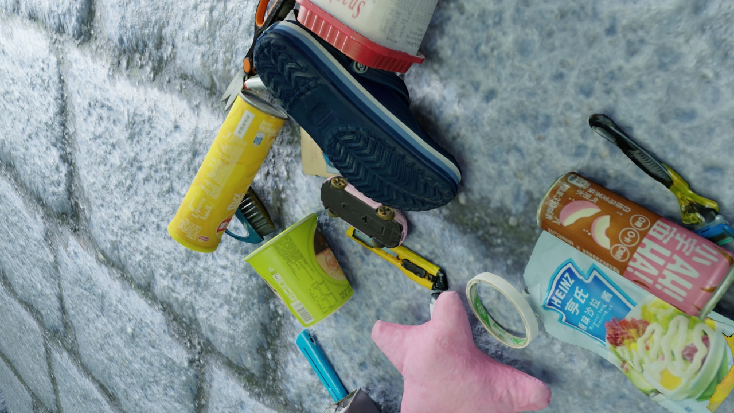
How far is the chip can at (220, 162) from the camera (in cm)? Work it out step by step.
Edges: (266, 100), (185, 247)
Real size parallel to the image plane ~ 22.2 cm
Size in pixels = sqrt((266 - 185)**2 + (247 - 100)**2) = 168 px
Focal length ~ 530 px
Depth = focal length * real size / size in pixels = 530 * 22.2 / 168 = 70.0 cm
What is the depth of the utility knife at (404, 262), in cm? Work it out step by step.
Edges: (348, 228), (448, 288)
Real size parallel to the image plane ~ 14.1 cm
Size in pixels = sqrt((448 - 348)**2 + (288 - 228)**2) = 117 px
Depth = focal length * real size / size in pixels = 530 * 14.1 / 117 = 63.9 cm
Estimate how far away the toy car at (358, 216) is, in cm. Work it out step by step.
Edges: (321, 187), (404, 237)
Real size parallel to the image plane ~ 11.7 cm
Size in pixels = sqrt((404 - 321)**2 + (237 - 187)**2) = 97 px
Depth = focal length * real size / size in pixels = 530 * 11.7 / 97 = 63.9 cm
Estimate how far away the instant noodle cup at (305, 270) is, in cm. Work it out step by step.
Edges: (278, 233), (332, 313)
Real size parallel to the image plane ~ 12.7 cm
Size in pixels = sqrt((332 - 278)**2 + (313 - 233)**2) = 97 px
Depth = focal length * real size / size in pixels = 530 * 12.7 / 97 = 69.4 cm
